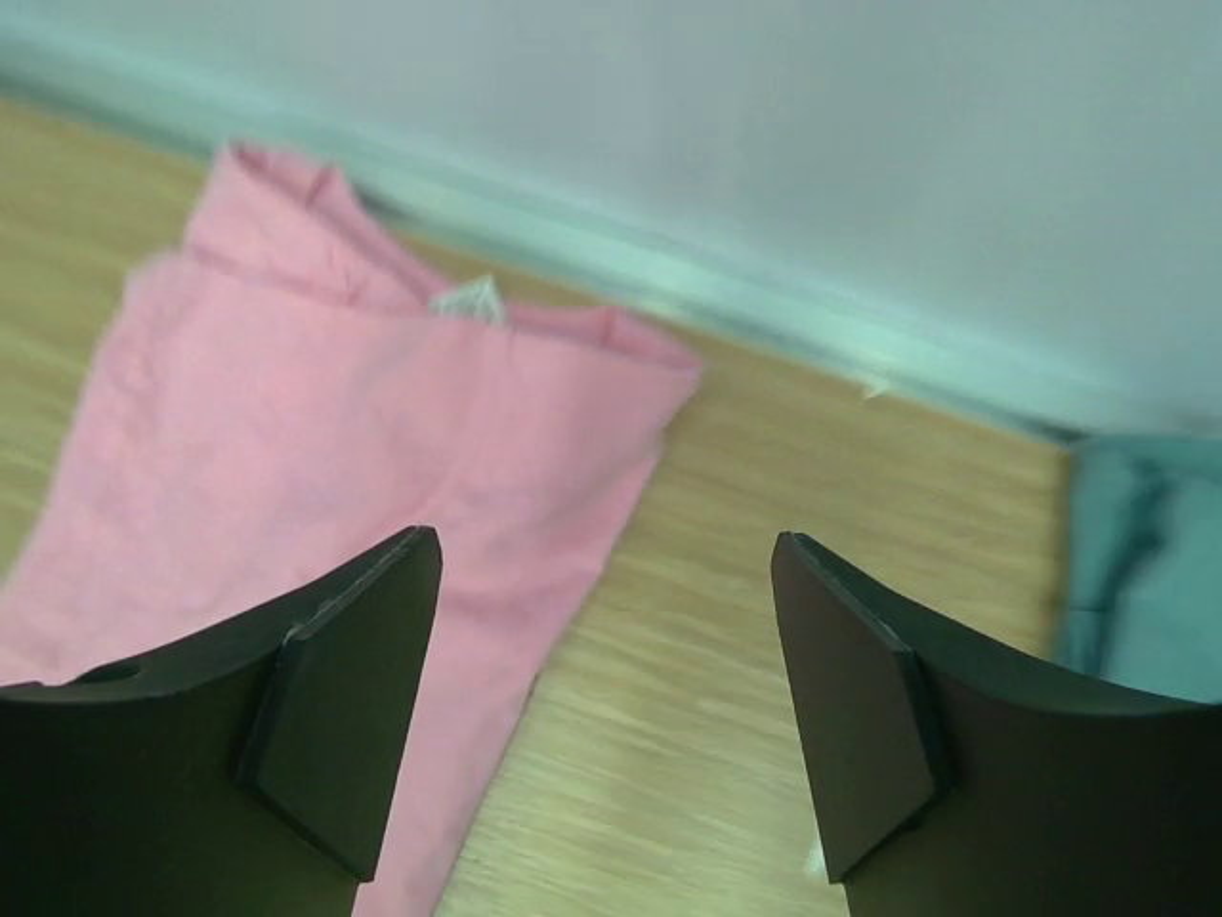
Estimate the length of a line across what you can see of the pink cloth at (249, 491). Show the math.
Actual span ≈ 23.2 cm
Opposite edges: (79, 406), (552, 644)
Span in pixels = √((552 - 79)² + (644 - 406)²) = 530 px
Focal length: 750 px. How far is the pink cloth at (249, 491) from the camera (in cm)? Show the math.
Depth = focal length · actual span / span in pixels = 750 · 23.2 / 530 = 32.8 cm
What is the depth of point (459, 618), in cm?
31.3
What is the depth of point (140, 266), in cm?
33.6
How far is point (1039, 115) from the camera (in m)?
0.206
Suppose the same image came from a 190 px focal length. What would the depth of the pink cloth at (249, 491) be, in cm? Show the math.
Depth = focal length · actual span / span in pixels = 190 · 23.2 / 530 = 8.3 cm
